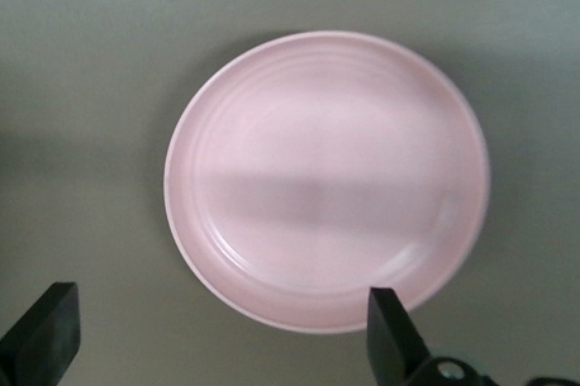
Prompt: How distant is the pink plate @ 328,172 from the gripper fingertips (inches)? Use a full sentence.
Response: The pink plate @ 328,172 sits 6.6 in from the gripper's fingertips.

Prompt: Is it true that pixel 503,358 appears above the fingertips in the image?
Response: No.

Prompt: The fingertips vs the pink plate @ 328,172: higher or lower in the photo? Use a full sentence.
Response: In the photo, the fingertips appear lower than the pink plate @ 328,172.

